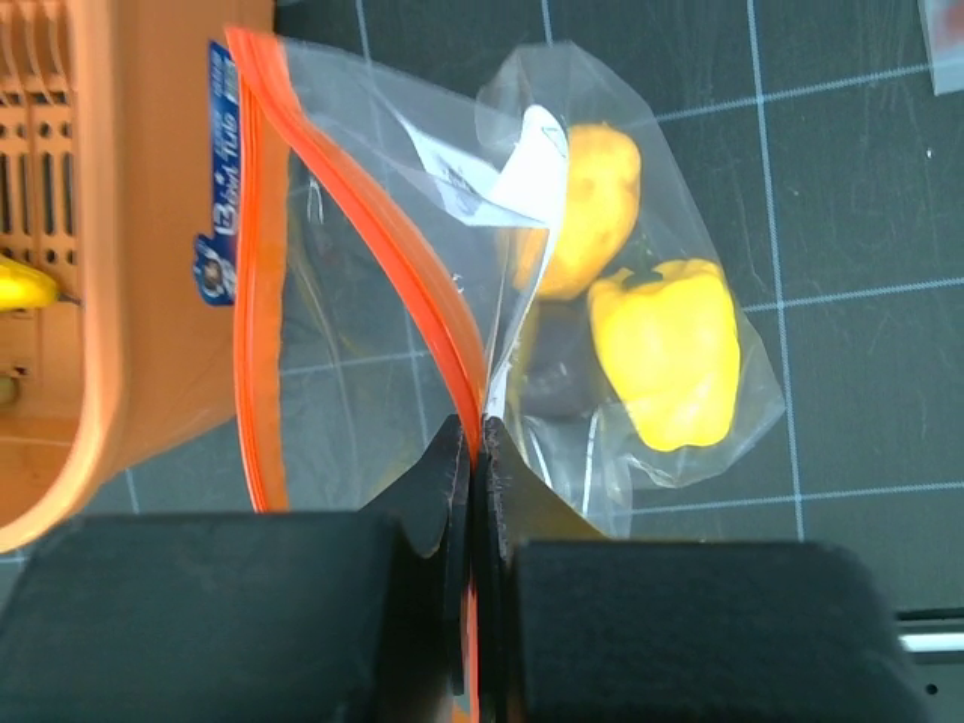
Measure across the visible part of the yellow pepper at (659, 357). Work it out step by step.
Physical size ≈ 6.3 cm
Edges: (601, 367), (740, 345)
Size in the image = √((740 − 601)² + (367 − 345)²) = 141 px
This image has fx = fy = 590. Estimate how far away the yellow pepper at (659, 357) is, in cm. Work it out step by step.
Depth = focal length × physical size ÷ size in the image = 590 × 6.3 ÷ 141 = 26.4 cm
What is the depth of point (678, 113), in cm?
30.8
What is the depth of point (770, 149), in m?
0.30
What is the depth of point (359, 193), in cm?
12.1
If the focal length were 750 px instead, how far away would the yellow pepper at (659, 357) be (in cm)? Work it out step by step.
Depth = focal length × physical size ÷ size in the image = 750 × 6.3 ÷ 141 = 33.5 cm
